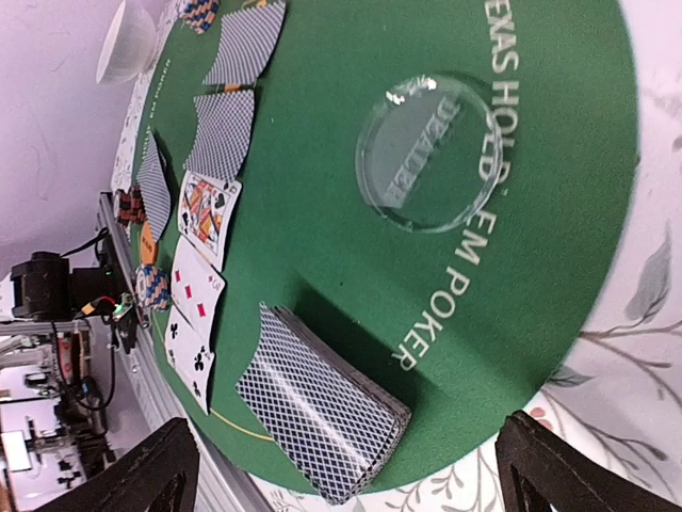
What's the distance from my viewpoint to the surface at column 585, row 377, in centimeters?
9.7cm.
Say which is nearer to the lens: the surface at column 279, row 32 or the surface at column 307, row 386.
The surface at column 307, row 386.
The surface at column 317, row 129 nearer to the lens than the surface at column 571, row 73? Reply YES or NO.
NO.
